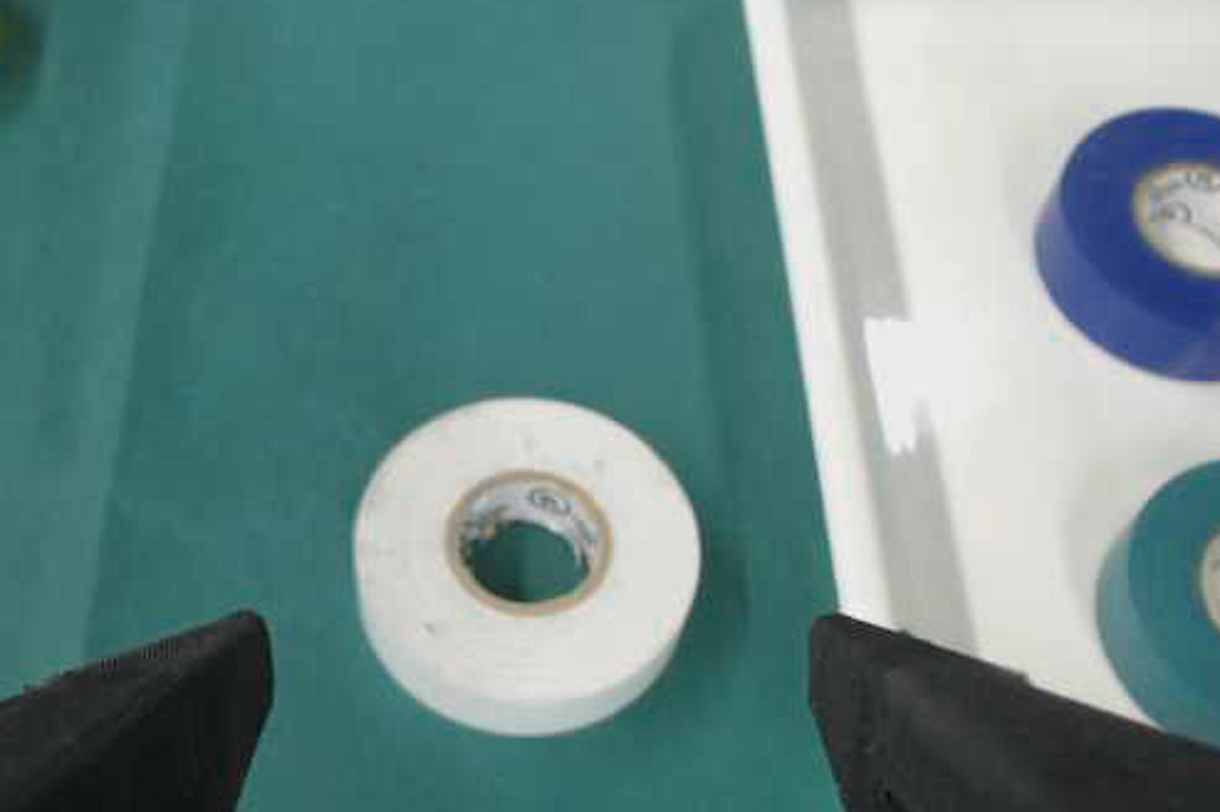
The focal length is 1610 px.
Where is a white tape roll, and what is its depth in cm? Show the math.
Location: (506, 667)
Endpoints: (355, 566), (699, 566)
Size in the image = 699 − 355 = 344 px
Physical size ≈ 7.3 cm
Distance from the camera = focal length × physical size / size in the image = 1610 × 7.3 / 344 = 34.2 cm
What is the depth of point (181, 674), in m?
0.130
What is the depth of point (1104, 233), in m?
0.393
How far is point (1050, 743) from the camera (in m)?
0.109
